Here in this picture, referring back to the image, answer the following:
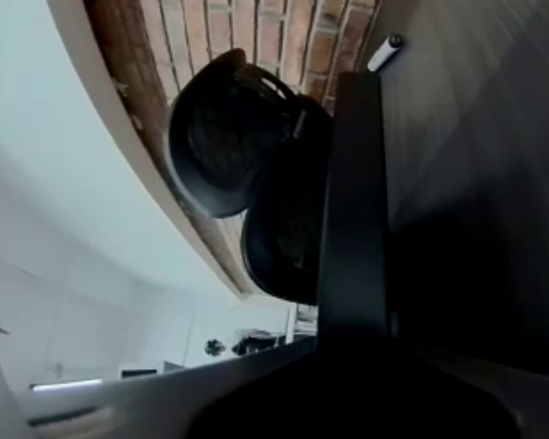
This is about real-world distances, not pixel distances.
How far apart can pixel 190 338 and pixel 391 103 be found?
12.070 ft

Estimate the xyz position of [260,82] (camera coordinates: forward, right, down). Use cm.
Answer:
(38.3, -2.9, -20.1)

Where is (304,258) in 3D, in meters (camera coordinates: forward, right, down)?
(0.341, 0.037, 0.050)

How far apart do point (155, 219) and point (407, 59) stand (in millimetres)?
1312

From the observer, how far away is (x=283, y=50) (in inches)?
21.58

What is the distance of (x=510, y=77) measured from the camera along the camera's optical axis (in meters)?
0.071

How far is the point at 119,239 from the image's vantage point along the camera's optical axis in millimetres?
1787

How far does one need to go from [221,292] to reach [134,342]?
1.311 meters

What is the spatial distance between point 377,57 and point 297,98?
0.167 metres

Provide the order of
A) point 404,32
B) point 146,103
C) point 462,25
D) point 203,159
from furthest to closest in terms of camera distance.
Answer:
1. point 146,103
2. point 203,159
3. point 404,32
4. point 462,25

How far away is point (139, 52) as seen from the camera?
638mm

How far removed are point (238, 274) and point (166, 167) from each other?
1.749 meters

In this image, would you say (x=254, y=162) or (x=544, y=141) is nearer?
(x=544, y=141)

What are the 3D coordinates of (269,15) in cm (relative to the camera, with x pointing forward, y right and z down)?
(48.1, -3.5, -41.2)

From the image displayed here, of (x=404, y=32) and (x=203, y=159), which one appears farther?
(x=203, y=159)

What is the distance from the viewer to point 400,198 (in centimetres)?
18.2

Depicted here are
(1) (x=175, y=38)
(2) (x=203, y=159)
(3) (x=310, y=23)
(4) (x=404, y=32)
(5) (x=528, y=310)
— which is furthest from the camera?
(1) (x=175, y=38)

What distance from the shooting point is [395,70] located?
0.804 feet

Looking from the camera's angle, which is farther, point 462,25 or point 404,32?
point 404,32

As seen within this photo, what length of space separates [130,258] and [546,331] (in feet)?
8.594

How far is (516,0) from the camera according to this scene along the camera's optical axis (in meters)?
0.063

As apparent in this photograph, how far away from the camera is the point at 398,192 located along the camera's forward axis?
0.188m

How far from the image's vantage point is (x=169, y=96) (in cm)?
76.4
